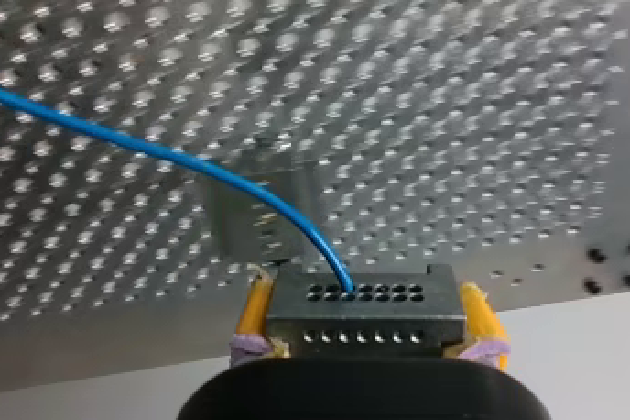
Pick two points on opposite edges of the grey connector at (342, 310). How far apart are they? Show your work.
Real span ≈ 4.0 cm
Endpoints: (266, 310), (464, 310)
Span in pixels = 464 - 266 = 198 px
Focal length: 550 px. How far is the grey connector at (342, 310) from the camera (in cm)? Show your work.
Distance = focal length * real span / span in pixels = 550 * 4.0 / 198 = 11.1 cm
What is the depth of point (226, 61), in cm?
28.6
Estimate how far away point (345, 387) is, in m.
0.076
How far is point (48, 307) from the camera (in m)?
0.356
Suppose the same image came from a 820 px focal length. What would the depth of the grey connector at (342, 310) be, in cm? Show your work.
Distance = focal length * real span / span in pixels = 820 * 4.0 / 198 = 16.6 cm
